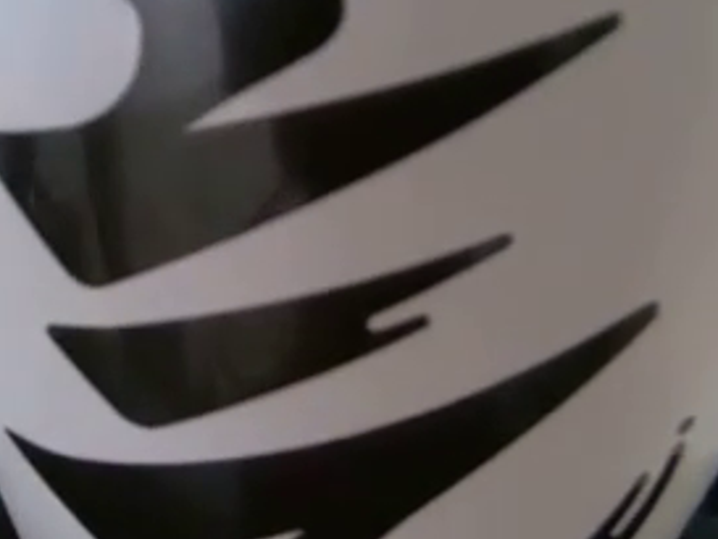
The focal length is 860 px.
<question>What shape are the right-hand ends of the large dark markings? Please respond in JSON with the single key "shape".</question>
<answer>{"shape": "tapered to narrow points"}</answer>
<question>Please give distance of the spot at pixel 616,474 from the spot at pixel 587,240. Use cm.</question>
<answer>2</answer>
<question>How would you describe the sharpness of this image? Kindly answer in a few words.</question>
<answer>Soft and slightly blurry.</answer>
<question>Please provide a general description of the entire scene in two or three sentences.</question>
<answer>The photo is a close view of a pale, smooth surface that fills nearly the whole frame and carries bold, dark markings. The markings sweep upwards towards the right, and a few thinner dark strokes appear near the lower right corner. It is not clear what object the surface belongs to.</answer>
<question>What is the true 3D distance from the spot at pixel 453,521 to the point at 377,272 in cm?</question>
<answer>2</answer>
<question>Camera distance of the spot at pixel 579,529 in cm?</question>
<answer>7</answer>
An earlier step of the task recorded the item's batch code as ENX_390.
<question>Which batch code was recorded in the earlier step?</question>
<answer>The recorded batch code was ENX_390.</answer>
